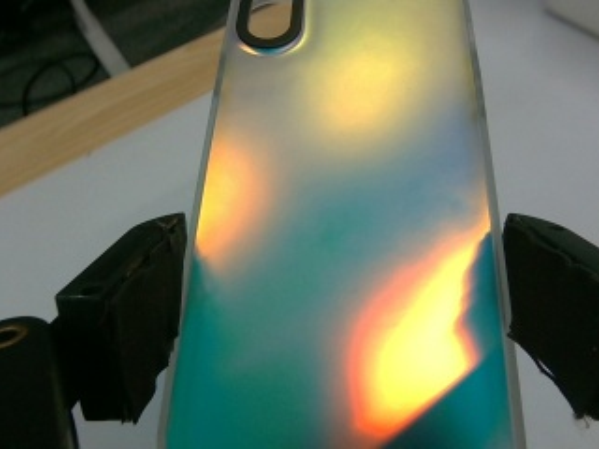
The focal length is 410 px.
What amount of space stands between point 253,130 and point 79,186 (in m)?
0.215

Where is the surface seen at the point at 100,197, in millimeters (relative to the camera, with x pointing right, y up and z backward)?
(-125, 17, -254)

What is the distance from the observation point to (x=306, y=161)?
86 millimetres

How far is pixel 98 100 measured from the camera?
0.334 meters

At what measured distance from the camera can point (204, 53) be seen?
1.180 feet

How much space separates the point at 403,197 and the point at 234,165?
0.118ft

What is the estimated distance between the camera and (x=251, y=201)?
0.084 m

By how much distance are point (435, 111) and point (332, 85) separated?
0.024 meters

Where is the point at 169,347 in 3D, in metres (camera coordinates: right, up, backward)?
(-0.026, -0.024, -0.081)

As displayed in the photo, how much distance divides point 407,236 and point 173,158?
0.724 ft

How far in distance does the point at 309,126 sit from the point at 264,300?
0.039m

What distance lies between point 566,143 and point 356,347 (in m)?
0.254

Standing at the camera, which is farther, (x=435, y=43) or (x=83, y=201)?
(x=83, y=201)

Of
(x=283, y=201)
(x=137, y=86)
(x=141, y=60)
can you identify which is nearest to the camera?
(x=283, y=201)

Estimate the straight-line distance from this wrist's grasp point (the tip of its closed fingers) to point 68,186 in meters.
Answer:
0.221

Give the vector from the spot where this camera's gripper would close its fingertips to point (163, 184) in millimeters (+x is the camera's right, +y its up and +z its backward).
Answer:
(-98, 32, -145)

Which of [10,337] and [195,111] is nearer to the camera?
[10,337]

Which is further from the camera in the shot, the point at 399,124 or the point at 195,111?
the point at 195,111

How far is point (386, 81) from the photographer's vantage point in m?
0.093

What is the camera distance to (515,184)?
9.52 inches

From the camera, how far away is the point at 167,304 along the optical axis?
7.9 cm

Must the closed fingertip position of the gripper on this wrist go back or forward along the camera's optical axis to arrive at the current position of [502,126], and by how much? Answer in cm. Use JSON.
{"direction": "forward", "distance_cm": 15.4}

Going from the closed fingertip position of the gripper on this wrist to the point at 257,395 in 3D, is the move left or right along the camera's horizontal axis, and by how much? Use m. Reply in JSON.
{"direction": "left", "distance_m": 0.019}

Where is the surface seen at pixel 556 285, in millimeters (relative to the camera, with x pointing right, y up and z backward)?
(46, -11, -71)

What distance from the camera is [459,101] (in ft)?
0.299

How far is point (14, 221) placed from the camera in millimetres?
248

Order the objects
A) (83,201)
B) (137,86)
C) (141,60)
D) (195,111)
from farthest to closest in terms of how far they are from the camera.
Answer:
(141,60) → (137,86) → (195,111) → (83,201)
